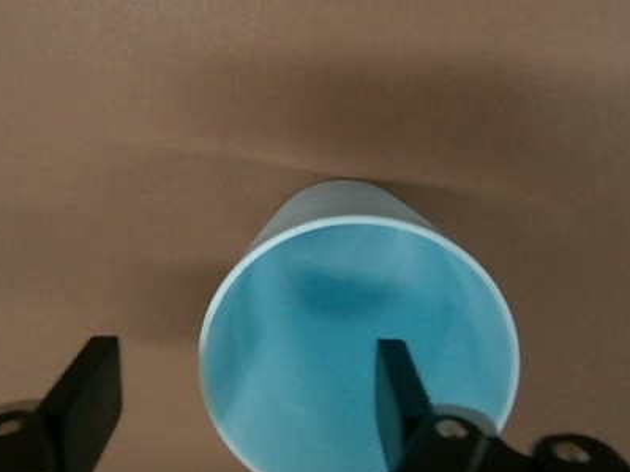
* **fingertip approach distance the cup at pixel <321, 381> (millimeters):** 30
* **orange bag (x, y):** Not found.
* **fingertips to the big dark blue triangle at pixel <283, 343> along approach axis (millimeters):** Not found.
